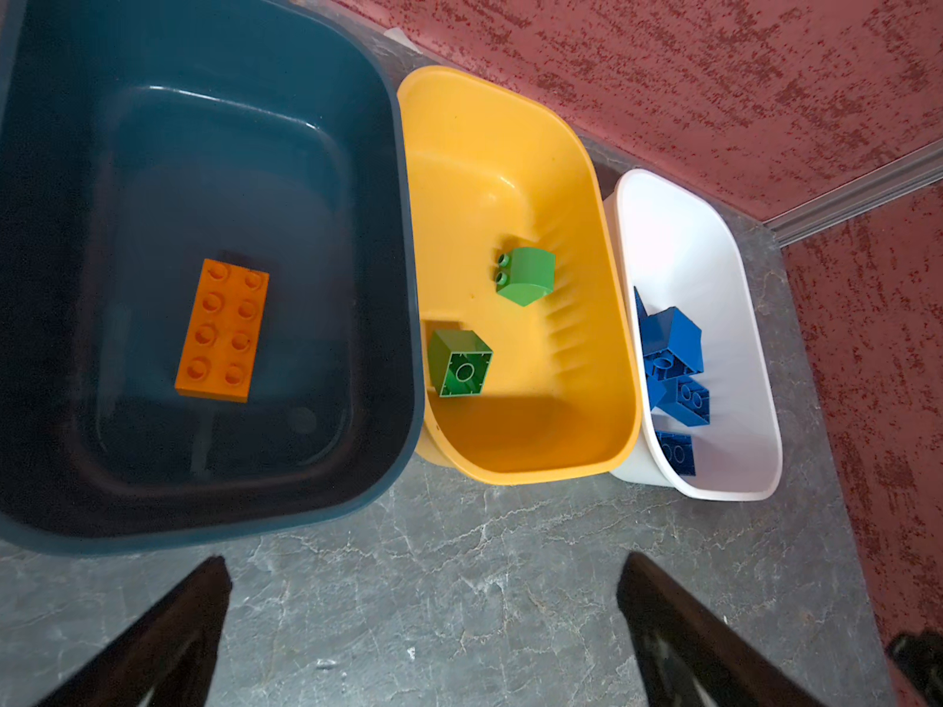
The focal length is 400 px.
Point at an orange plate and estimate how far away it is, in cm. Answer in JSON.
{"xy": [218, 354], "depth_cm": 19.5}
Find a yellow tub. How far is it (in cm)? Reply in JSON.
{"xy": [501, 170], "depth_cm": 33.2}
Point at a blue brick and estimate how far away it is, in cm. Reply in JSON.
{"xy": [673, 443], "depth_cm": 33.1}
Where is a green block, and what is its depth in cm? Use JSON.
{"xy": [457, 349], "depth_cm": 24.7}
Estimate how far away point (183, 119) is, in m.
0.233
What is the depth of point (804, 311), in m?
0.590
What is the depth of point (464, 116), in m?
0.286
